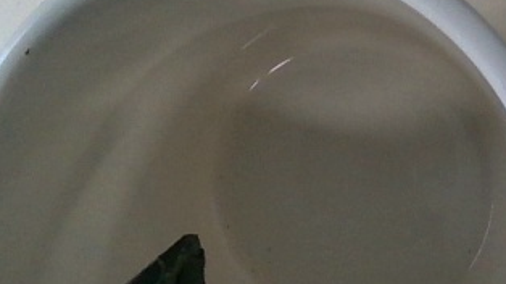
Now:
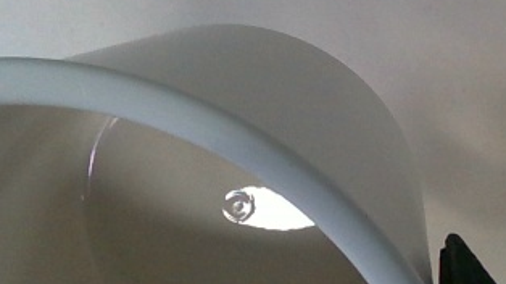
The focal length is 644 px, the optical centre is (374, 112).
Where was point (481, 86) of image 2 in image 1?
out of view
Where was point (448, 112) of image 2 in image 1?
out of view
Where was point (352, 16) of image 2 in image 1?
out of view
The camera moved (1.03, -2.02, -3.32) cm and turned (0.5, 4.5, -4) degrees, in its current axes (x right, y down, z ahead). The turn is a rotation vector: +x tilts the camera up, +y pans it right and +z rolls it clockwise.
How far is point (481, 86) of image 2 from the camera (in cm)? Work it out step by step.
In image 1: out of view, so can't triangulate
Estimated depth ~ 20.3 cm
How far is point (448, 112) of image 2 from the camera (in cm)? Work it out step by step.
In image 1: out of view, so can't triangulate
Estimated depth ~ 20.4 cm
